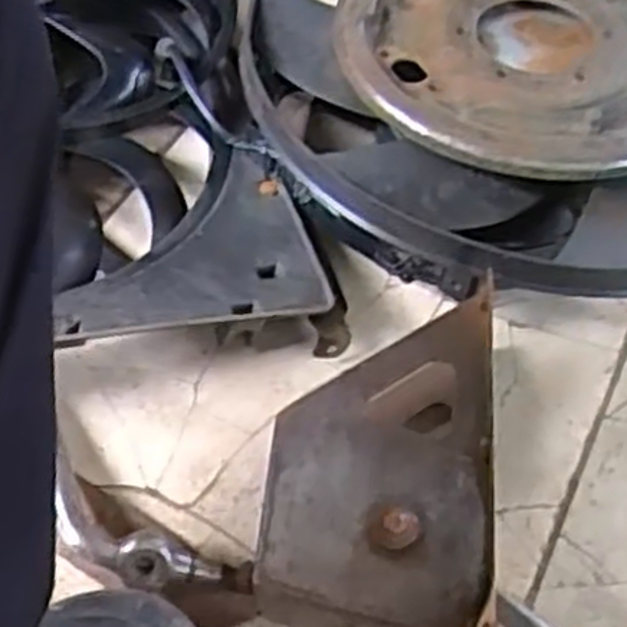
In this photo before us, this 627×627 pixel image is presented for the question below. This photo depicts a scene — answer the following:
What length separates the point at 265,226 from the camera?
703 mm

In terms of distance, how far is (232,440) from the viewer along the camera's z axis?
0.656 meters

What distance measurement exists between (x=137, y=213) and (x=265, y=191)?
0.343ft

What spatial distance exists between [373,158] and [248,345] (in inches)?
6.20

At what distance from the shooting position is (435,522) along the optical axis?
1.825 feet

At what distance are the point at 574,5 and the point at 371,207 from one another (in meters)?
0.233

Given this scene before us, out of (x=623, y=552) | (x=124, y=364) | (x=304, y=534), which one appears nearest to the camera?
(x=304, y=534)

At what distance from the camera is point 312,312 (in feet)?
2.155

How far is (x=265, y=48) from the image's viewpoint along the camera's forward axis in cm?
73.9

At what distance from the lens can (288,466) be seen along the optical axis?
0.584 metres

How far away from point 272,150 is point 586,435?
290 millimetres

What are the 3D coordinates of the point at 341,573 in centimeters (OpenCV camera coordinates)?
(1.6, 14.4, 54.9)

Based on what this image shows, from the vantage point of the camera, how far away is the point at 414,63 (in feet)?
2.247

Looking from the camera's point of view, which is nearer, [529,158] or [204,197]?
[529,158]

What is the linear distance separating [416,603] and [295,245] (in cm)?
27.0

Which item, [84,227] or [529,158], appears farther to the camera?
[84,227]

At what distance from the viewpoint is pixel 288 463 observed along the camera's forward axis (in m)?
0.585

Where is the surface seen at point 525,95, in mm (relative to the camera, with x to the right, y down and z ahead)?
(146, -150, 669)

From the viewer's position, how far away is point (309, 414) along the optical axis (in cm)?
59.9

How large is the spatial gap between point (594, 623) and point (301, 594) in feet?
0.605

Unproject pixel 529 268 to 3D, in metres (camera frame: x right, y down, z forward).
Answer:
(0.136, -0.029, 0.615)

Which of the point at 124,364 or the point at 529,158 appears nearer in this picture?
the point at 529,158

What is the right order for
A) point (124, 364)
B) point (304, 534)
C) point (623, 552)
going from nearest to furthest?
point (304, 534) → point (623, 552) → point (124, 364)
